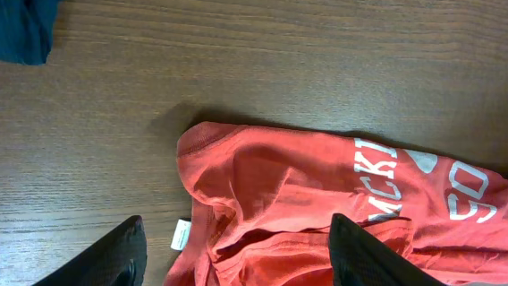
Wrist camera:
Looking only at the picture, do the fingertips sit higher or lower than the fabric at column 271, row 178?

lower

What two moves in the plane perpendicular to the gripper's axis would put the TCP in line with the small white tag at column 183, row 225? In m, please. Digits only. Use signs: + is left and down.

[+0.053, +0.132]

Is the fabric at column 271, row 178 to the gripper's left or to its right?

right

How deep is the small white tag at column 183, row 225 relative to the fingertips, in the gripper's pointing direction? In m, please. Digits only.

0.134

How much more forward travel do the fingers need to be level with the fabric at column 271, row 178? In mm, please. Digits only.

128

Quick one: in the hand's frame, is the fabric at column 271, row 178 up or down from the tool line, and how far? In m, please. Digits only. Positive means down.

+0.073

